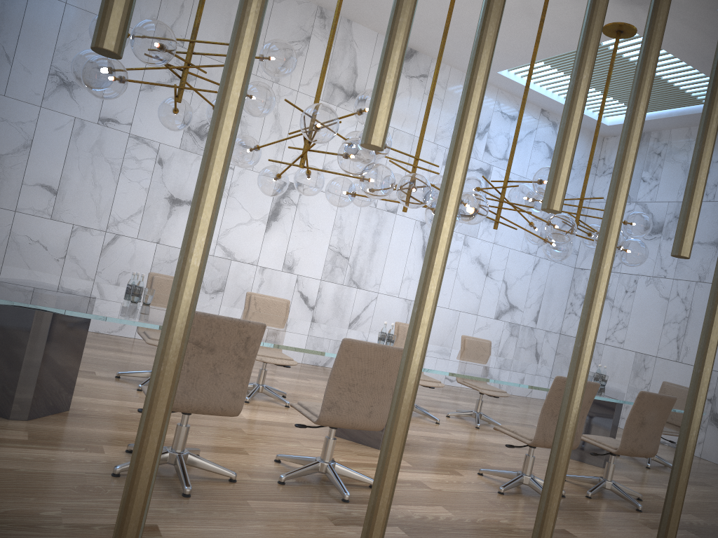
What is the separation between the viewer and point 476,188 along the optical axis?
6244 millimetres

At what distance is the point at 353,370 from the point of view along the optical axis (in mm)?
3871

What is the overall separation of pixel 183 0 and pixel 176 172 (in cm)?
216

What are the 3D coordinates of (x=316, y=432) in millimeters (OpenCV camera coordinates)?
(-365, 1407, 5345)

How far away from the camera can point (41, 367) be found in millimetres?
3991

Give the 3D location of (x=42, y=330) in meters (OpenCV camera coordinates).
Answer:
(-2.02, 0.39, 3.97)

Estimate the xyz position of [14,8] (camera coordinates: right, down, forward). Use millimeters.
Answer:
(-3885, -2945, 7010)

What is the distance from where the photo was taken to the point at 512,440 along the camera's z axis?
6.95 metres

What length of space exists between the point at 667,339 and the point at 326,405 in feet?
25.0

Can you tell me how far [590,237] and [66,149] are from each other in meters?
6.18

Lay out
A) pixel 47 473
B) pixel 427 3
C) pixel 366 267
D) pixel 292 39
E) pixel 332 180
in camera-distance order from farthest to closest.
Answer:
pixel 366 267, pixel 292 39, pixel 427 3, pixel 332 180, pixel 47 473

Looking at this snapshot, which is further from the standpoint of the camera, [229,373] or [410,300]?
[410,300]

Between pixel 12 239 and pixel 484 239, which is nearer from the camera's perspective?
pixel 12 239

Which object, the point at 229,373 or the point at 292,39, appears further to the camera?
the point at 292,39

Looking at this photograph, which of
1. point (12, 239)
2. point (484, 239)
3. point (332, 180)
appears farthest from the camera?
point (484, 239)

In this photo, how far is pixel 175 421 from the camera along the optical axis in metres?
4.72

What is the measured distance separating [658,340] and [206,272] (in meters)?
6.97

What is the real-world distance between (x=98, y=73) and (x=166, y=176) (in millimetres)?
4135

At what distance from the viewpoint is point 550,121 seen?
1091cm

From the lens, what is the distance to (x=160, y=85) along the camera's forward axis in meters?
4.38

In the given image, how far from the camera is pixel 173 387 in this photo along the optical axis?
1.68 feet

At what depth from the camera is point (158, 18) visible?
7.73 meters

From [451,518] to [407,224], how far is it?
243 inches
